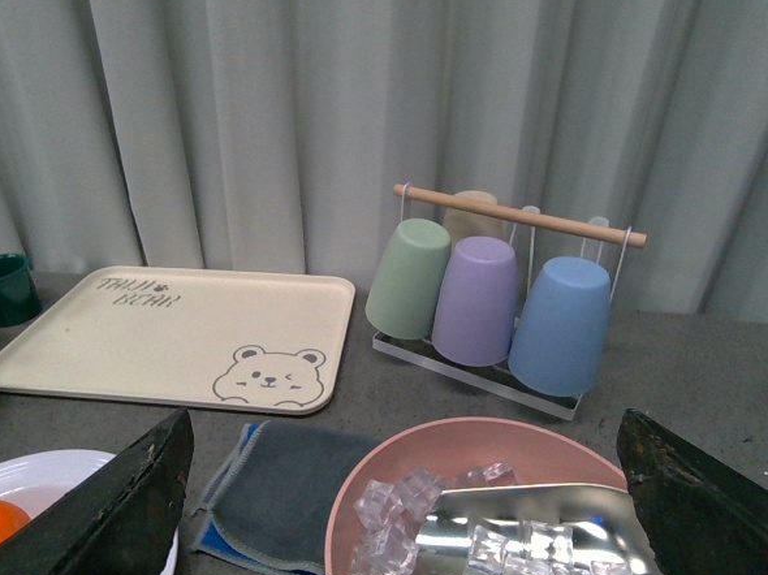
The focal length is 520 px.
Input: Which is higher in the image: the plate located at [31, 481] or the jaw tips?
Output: the jaw tips
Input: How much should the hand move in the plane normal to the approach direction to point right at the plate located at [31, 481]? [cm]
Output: left: 26.6 cm, then down: 26.0 cm
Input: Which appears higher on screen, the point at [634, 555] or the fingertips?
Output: the fingertips
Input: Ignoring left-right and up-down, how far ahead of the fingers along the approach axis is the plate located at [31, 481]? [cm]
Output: about 20.9 cm
